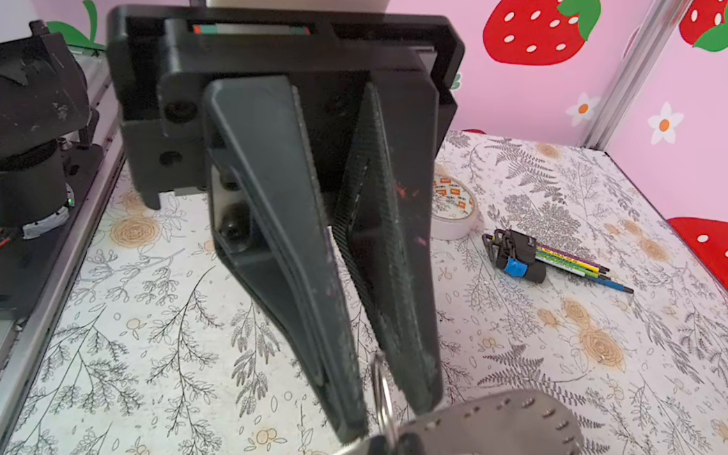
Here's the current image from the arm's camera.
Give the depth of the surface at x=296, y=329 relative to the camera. 12.5 cm.
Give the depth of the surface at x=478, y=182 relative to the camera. 61.9 cm.
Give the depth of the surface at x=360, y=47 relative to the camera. 13.1 cm.
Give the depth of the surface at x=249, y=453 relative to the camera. 32.3 cm.
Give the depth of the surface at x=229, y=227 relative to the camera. 14.4 cm.
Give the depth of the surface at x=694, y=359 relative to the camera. 46.8 cm.
